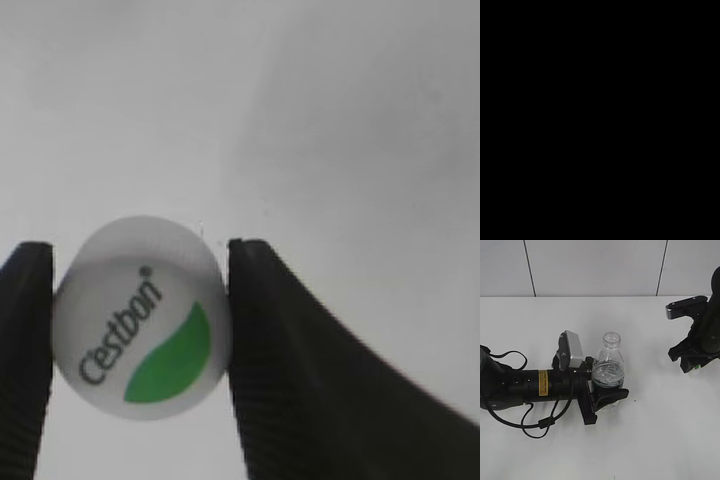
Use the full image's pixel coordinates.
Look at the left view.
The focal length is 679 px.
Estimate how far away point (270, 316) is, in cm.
9.1
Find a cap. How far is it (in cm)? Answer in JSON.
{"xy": [141, 316], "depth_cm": 10.6}
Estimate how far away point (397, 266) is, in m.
0.178
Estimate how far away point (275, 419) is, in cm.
8.8
